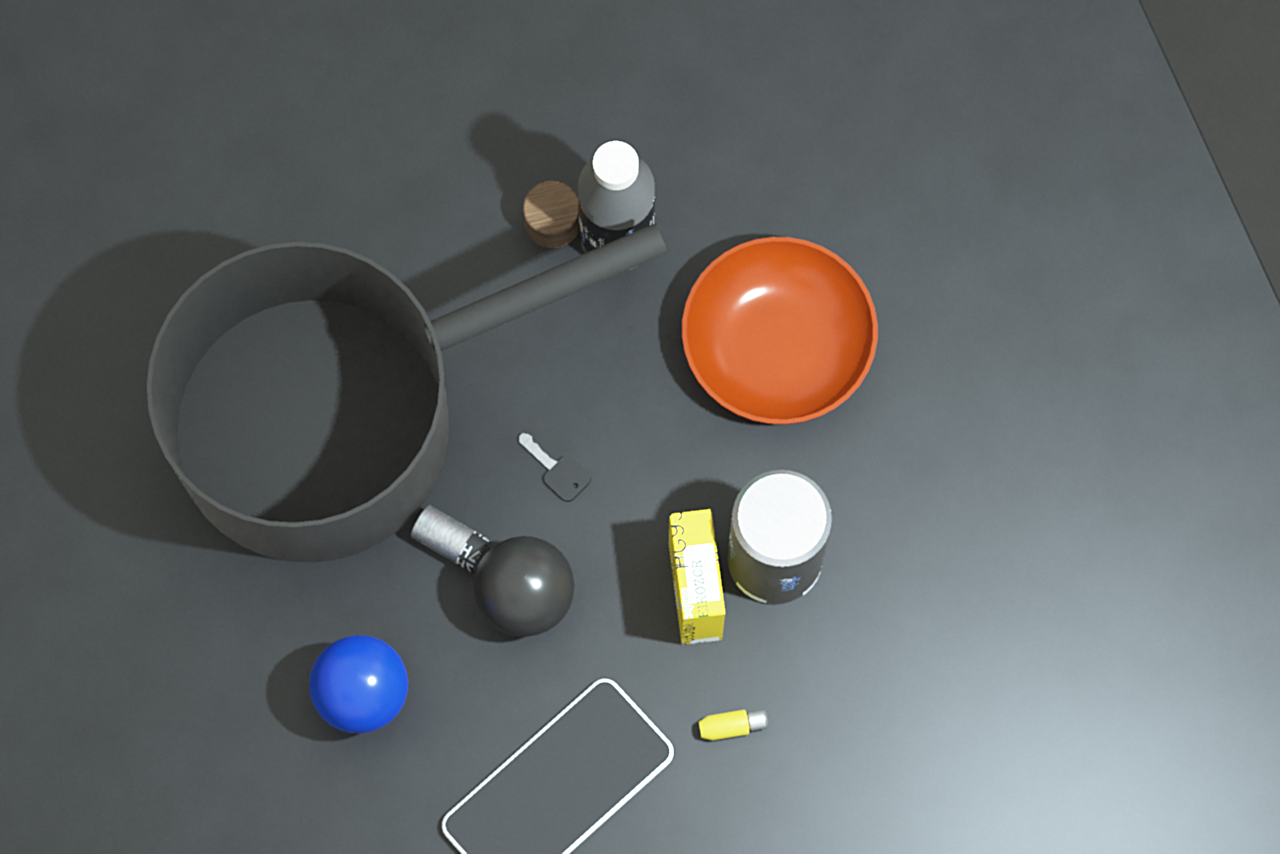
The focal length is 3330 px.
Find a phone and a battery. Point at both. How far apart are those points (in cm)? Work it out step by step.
Phone: pixel (563, 779), depth ≈ 227.5 cm
Battery: pixel (450, 538), depth ≈ 230.3 cm
Gap across the image ≈ 18.2 cm
Depth gap = 230.3 - 227.5 = 2.8 cm
Total distance = √(gap across the image² + depth gap²) = √(18.2² + 2.8²) = 18.4 cm
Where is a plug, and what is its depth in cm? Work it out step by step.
Position in the image: (732, 724)
Edge pixels: (700, 729), (766, 718)
Size in pixels = √((766 - 700)² + (729 - 718)²) = 67 px
Real size ≈ 4.6 cm
Distance = focal length · real size / size in pixels = 3330 · 4.6 / 67 = 228.6 cm
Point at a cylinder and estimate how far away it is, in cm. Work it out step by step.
Position in the image: (551, 214)
Edge pixels: (549, 181), (553, 247)
Size in pixels = √((553 - 549)² + (247 - 181)²) = 66 px
Real size ≈ 4.7 cm
Distance = focal length · real size / size in pixels = 3330 · 4.7 / 66 = 237.1 cm
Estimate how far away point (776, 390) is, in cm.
235.5
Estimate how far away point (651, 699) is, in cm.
229.9
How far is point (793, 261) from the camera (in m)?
2.365
